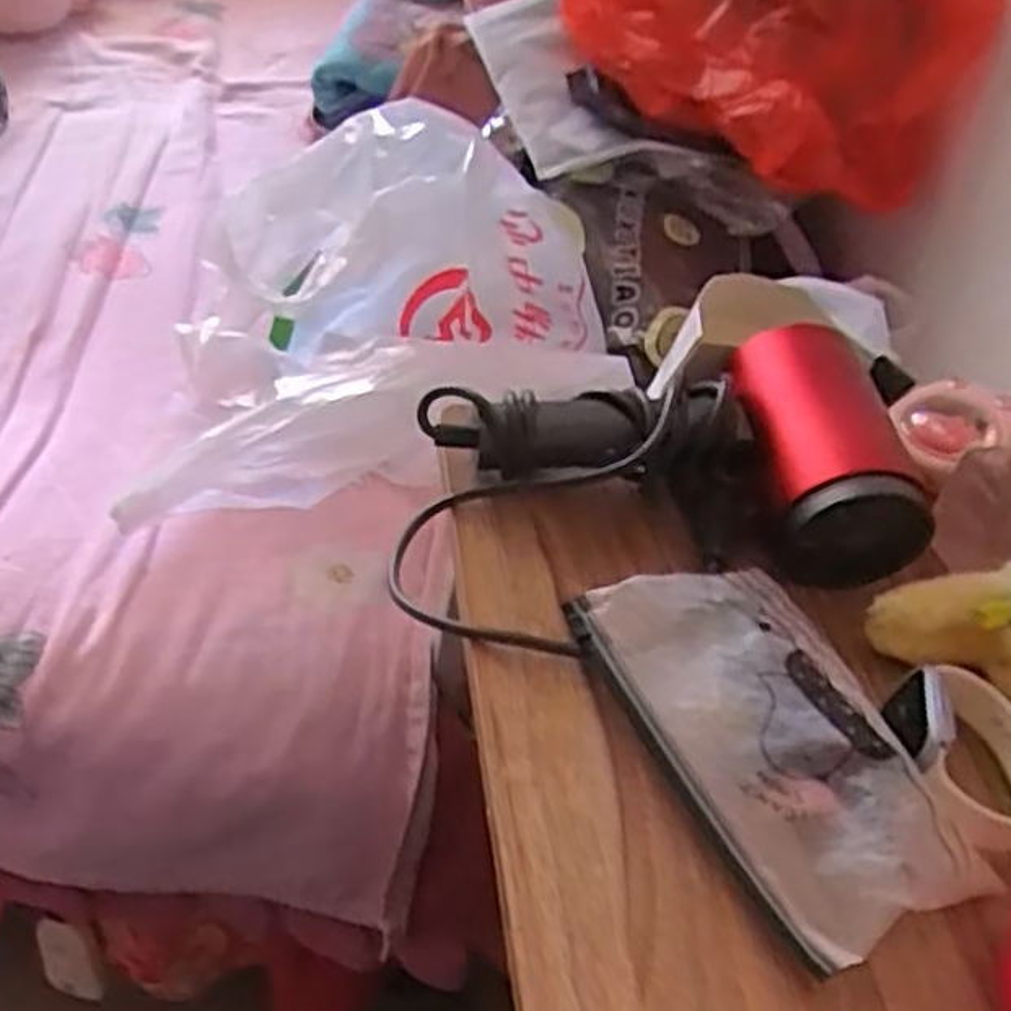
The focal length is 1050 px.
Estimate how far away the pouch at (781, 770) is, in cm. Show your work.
Edge pixels: (607, 584), (870, 954)
Actual span ≈ 18.0 cm
Apparent span = √((870 - 607)² + (954 - 584)²) = 454 px
Distance = focal length × actual span / apparent span = 1050 × 18.0 / 454 = 41.6 cm
